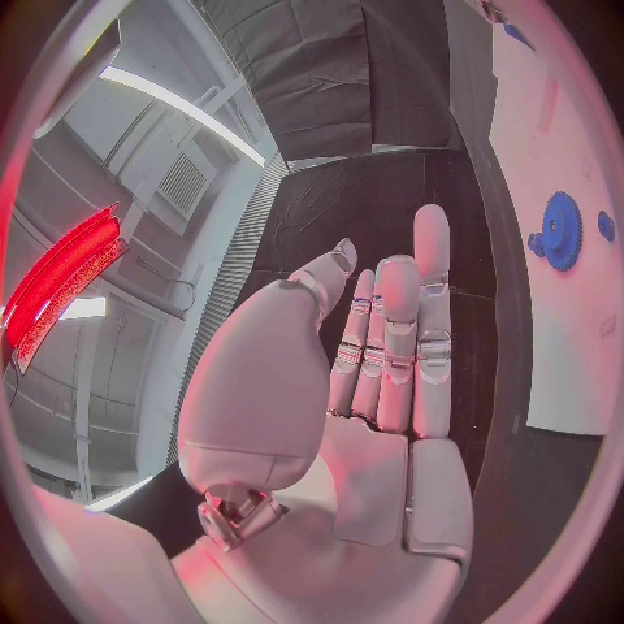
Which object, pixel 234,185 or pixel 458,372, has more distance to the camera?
Pixel 234,185, by depth.
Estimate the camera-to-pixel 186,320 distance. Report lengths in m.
Maybe 1.460 m.
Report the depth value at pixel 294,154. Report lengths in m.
About 1.200 m.
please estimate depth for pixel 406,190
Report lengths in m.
About 0.810 m.
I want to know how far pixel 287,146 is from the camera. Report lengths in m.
Maybe 1.146 m.
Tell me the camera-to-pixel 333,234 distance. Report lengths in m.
About 0.985 m.
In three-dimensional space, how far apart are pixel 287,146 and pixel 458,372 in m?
My estimate is 1.582 m.
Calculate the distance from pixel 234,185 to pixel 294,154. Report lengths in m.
Around 1.150 m.
